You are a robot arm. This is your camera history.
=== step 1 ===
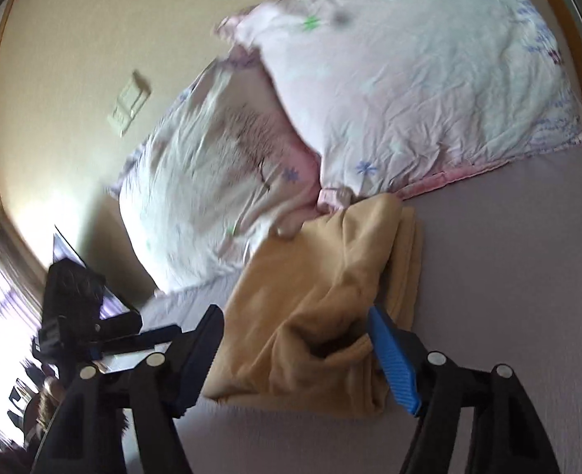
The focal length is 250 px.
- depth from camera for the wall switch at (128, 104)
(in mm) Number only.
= 520
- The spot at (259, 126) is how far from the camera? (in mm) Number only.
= 382
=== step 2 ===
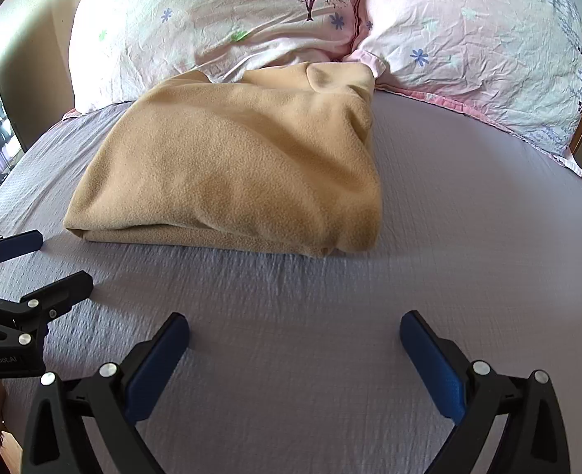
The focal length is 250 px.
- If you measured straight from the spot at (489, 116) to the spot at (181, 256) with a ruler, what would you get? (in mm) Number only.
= 482
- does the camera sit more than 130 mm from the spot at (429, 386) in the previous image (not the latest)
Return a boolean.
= false
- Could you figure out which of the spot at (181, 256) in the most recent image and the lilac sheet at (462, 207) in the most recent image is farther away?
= lilac sheet at (462, 207) in the most recent image
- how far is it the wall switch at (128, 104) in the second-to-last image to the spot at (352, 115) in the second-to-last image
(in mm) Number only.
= 609
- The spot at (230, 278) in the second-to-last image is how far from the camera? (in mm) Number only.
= 487
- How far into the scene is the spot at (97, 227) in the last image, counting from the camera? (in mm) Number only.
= 123
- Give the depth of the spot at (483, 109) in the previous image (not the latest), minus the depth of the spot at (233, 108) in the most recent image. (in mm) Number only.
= 84
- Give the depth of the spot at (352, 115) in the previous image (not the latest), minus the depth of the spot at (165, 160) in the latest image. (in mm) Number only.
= 176
